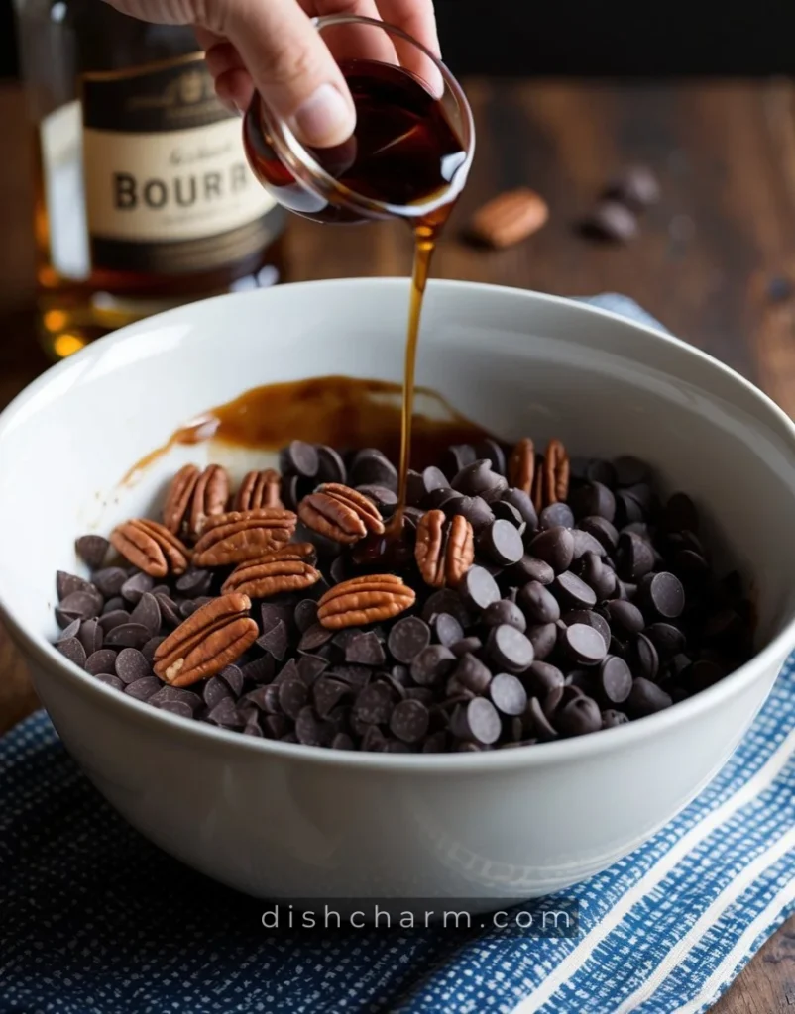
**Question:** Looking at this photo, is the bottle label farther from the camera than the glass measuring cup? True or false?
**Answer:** True

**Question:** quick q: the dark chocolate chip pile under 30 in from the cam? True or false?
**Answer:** True

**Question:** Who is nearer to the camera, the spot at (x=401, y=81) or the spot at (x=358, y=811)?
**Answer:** The spot at (x=358, y=811), by the look of it.

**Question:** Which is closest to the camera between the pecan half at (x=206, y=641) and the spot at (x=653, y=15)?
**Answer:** It looks like the pecan half at (x=206, y=641) is nearer.

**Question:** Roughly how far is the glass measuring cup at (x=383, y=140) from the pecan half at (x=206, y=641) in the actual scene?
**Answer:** approx 5.4 in

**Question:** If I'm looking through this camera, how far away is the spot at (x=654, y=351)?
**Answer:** It's 23.3 in away.

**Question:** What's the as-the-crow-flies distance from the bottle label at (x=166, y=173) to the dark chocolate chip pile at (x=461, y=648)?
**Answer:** roughly 10.3 in

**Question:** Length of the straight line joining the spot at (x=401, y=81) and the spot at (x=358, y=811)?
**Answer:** My estimate is 7.8 in.

